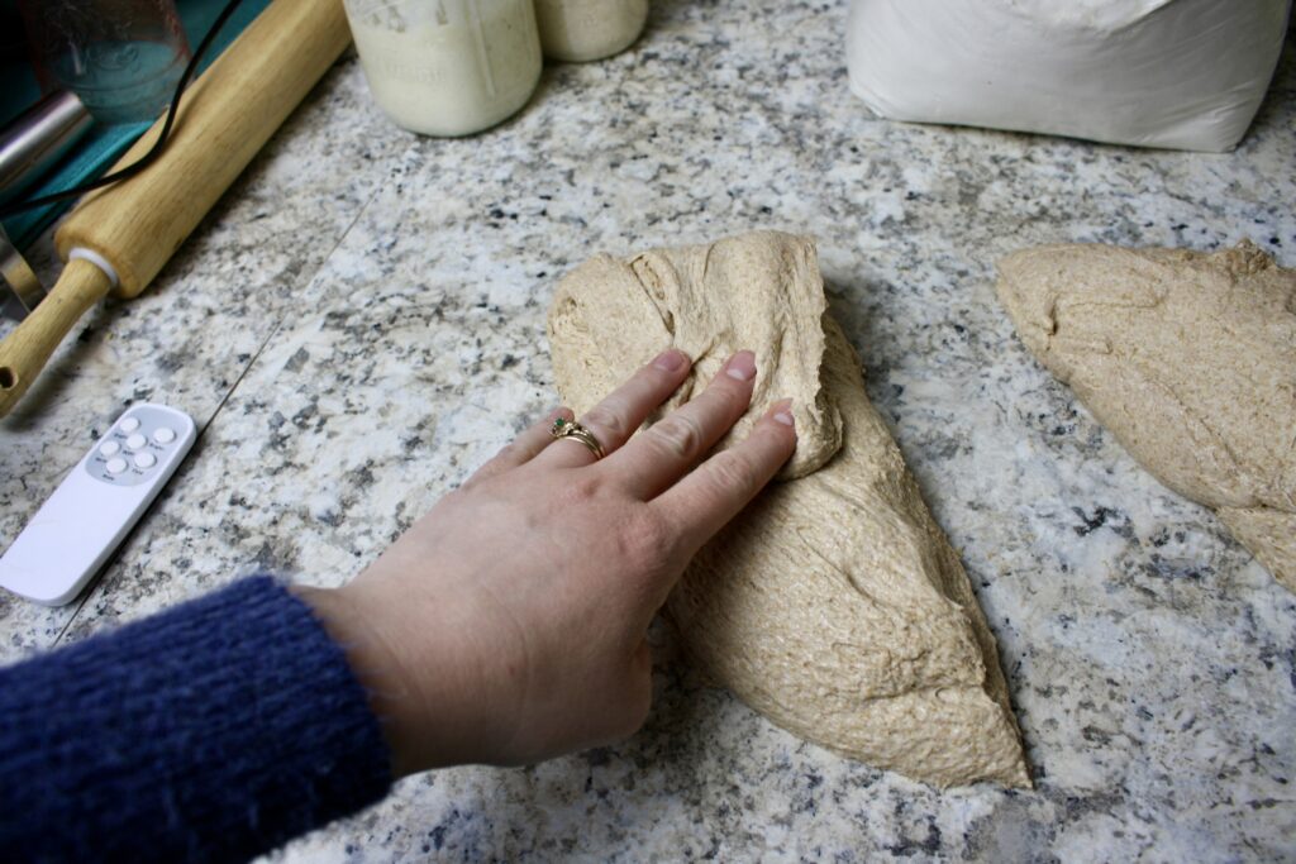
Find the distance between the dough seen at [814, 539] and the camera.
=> From the lens, the dough seen at [814, 539] is about 48.8 cm away.
